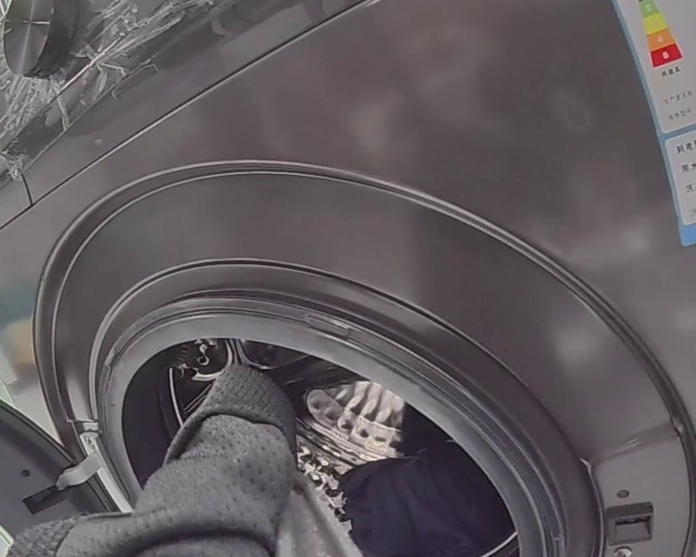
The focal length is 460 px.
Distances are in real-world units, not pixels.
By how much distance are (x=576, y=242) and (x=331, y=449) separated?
0.524m

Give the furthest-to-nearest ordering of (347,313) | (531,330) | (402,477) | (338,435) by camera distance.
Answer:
(338,435)
(402,477)
(347,313)
(531,330)

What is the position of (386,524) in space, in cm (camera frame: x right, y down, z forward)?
(4.3, 23.3, 41.7)

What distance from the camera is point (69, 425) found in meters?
0.347

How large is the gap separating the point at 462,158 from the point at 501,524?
364 mm

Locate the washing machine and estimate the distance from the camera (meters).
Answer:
(458, 83), 0.144 meters

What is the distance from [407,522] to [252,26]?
42.7cm

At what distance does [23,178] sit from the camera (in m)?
0.233

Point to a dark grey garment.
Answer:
(198, 503)

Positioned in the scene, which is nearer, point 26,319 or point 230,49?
point 230,49

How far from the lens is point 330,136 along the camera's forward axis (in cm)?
16.6

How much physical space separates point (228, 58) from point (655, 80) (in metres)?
0.151

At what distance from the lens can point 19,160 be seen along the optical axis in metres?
0.224

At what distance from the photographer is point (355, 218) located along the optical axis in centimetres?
18.1

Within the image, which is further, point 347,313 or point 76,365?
point 76,365

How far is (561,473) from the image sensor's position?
20.0 cm

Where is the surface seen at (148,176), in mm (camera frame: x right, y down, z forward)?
(-96, -49, 202)

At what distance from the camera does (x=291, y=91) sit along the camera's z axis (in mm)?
163

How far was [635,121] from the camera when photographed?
13.1cm
